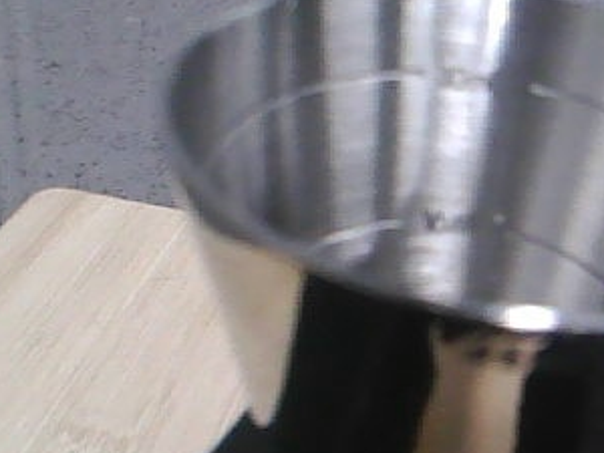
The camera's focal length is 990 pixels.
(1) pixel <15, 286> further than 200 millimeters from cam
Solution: yes
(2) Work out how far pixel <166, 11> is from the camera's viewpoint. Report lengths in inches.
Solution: Estimated at 20.9 inches.
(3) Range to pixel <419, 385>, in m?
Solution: Maybe 0.062 meters.
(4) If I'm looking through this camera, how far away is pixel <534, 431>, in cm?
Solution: 6.4 centimeters.
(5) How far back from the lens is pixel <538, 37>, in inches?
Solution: Roughly 4.0 inches from the viewpoint.
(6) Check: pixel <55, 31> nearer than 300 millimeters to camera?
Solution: no
